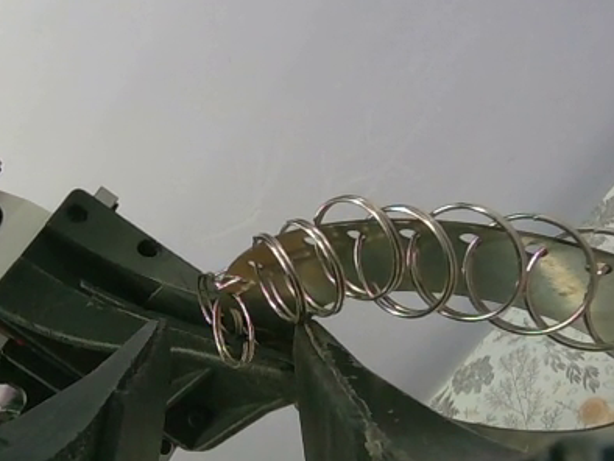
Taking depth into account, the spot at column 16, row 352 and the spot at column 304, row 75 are 59 cm apart.
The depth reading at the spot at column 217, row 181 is 75 cm.
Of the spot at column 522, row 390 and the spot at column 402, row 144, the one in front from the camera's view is the spot at column 522, row 390.
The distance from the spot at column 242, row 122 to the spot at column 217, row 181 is 8 cm.
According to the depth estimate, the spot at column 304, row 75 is 75 cm from the camera.
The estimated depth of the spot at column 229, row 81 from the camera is 73 cm.
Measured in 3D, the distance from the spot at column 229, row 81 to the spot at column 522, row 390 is 48 cm.
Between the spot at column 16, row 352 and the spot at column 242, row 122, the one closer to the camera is the spot at column 16, row 352.
